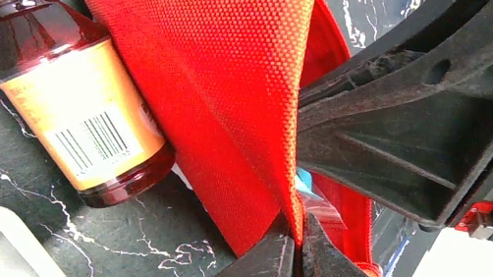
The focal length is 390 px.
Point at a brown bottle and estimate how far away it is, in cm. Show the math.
Location: (62, 75)
Edges: (23, 117), (113, 49)
Span in the image = √((113 − 23)² + (117 − 49)²) = 113 px
True span ≈ 4.2 cm
Depth = focal length × true span ÷ span in the image = 390 × 4.2 ÷ 113 = 14.5 cm
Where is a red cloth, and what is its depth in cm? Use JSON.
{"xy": [208, 15], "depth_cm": 10.4}
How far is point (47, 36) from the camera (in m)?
0.14
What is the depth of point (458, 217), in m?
0.14
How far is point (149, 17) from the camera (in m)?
0.12
